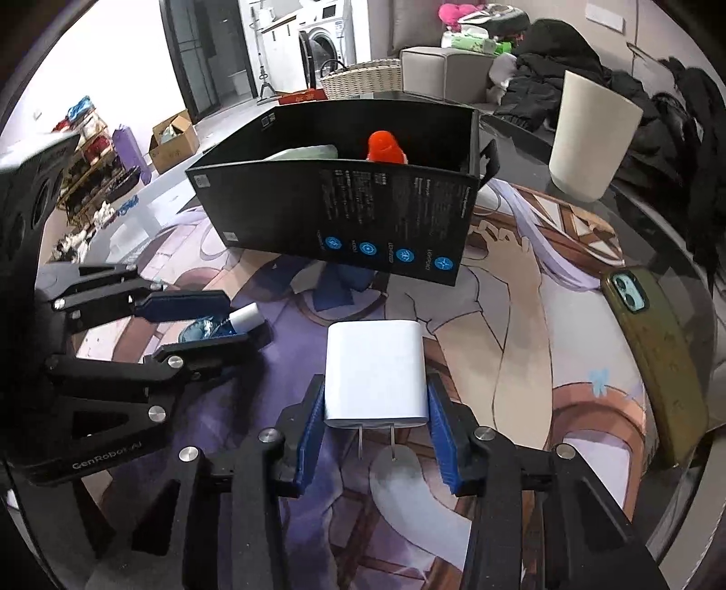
Q: How far off is the black cardboard box at pixel <390, 218> from whoever took this picture? Measure in centimeters. Leave out the unit.
A: 13.7
Q: How much extra depth does point <553, 189> have over point <550, 395>? Measure in centimeters. Leave out the unit.
A: 10.4
Q: Compute the depth of the white plastic wall charger at pixel <375, 372> in camera coordinates. Measure in centimeters. Leave out the unit.
A: 10.9
Q: Where along the depth axis is point <367, 77>, counting from the camera? Measure in centimeters. Leave out the unit.
A: 77.8
Q: What is the distance between the camera and point <339, 237>? Measure in centimeters. Leave out the unit.
A: 15.8
Q: Estimate the camera's range to point <466, 439>. Measure in centimeters. Leave out the unit.
A: 7.6
